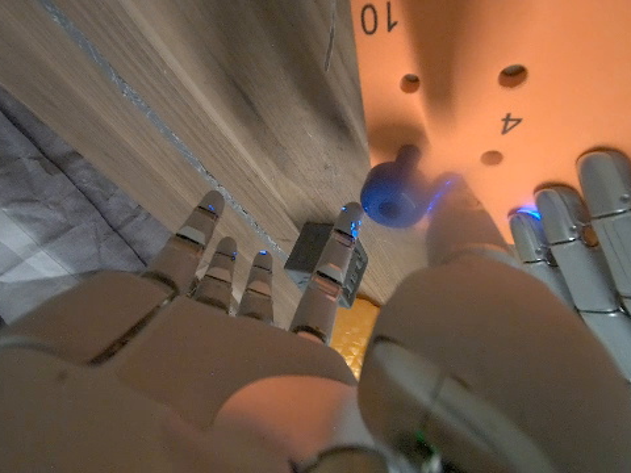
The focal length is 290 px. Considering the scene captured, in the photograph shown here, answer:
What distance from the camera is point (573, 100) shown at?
0.410 feet

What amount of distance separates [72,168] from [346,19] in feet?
1.504

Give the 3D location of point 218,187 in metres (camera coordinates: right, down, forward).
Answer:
(-0.106, -0.049, 0.310)

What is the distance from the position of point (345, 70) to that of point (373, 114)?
0.028 m

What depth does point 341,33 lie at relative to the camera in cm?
14.7

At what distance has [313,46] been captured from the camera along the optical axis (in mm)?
157

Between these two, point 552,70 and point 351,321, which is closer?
point 552,70

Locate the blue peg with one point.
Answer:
(396,193)

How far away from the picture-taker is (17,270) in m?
0.368

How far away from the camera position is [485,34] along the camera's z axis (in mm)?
118

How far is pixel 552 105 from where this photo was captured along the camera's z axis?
129mm

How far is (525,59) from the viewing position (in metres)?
0.120

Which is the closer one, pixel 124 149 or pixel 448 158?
pixel 448 158

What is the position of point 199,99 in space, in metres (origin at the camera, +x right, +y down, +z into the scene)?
(-0.089, -0.096, 0.218)

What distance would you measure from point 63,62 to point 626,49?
36.7cm

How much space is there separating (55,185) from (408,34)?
489mm

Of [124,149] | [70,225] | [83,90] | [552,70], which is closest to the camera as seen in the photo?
[552,70]

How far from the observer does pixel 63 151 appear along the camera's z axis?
0.395m
